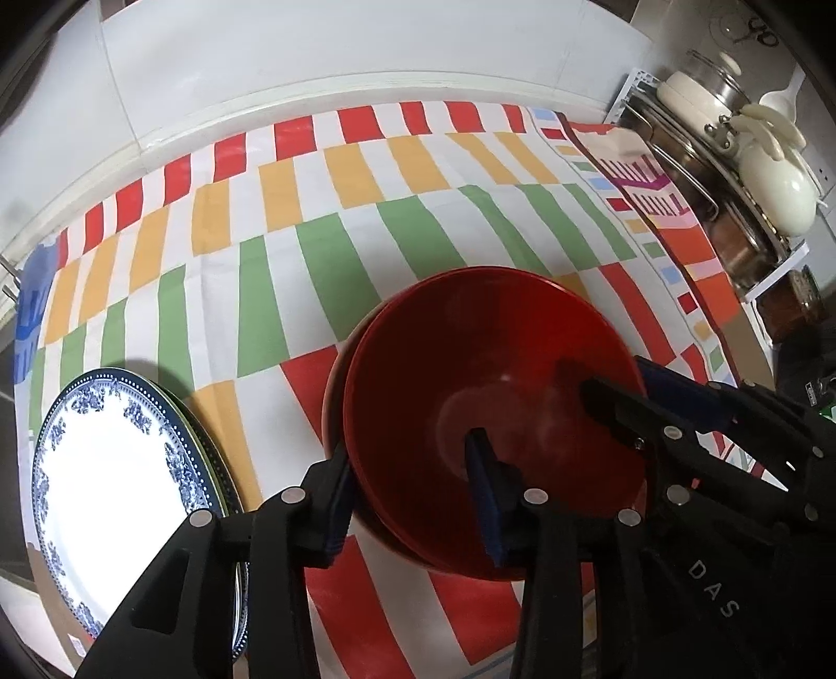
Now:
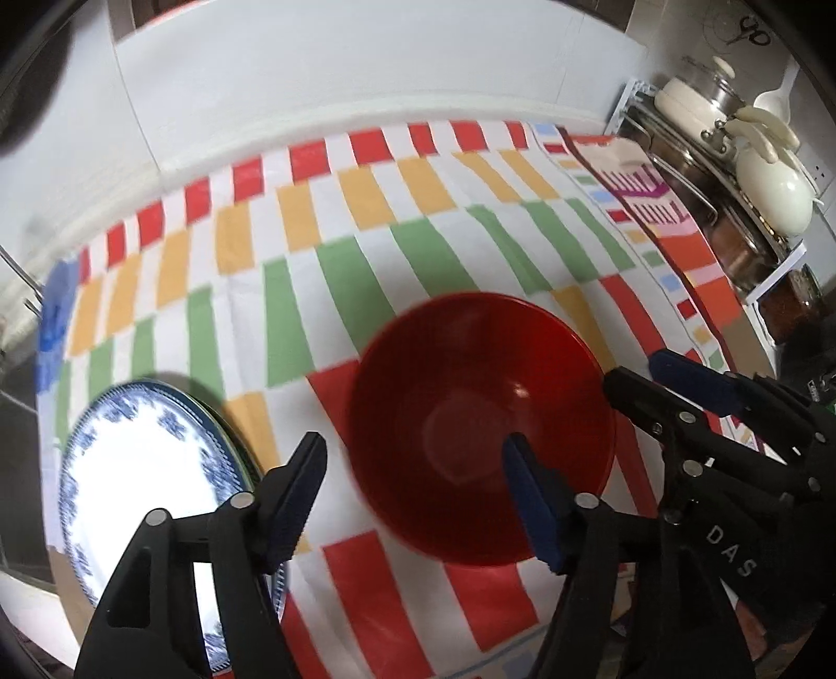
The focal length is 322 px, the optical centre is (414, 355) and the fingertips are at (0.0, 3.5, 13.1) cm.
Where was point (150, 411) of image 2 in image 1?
[116, 402]
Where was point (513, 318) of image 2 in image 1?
[524, 295]
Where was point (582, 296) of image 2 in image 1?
[581, 283]
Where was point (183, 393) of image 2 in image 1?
[150, 382]
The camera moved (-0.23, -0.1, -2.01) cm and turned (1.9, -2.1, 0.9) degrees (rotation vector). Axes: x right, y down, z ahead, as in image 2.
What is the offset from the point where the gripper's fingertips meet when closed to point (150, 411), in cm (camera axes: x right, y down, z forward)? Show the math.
In image 1: (116, 402)
Lens distortion: too large to triangulate
Depth ≈ 16.2 cm
Right of the camera ≈ -18.0 cm
Down from the camera ≈ 3.9 cm
Offset = (right, down, depth) − fingertips = (-18.0, 3.9, 16.2) − (0.0, 3.5, 13.1) = (-18.0, 0.4, 3.1) cm
Between the fingers? no
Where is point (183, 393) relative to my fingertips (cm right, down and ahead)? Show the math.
In image 1: (150, 382)
Lens distortion: too large to triangulate
Depth ≈ 16.6 cm
Right of the camera ≈ -14.7 cm
Down from the camera ≈ 2.4 cm
Offset = (right, down, depth) − fingertips = (-14.7, 2.4, 16.6) − (0.0, 3.5, 13.1) = (-14.7, -1.1, 3.5) cm
Between the fingers? no
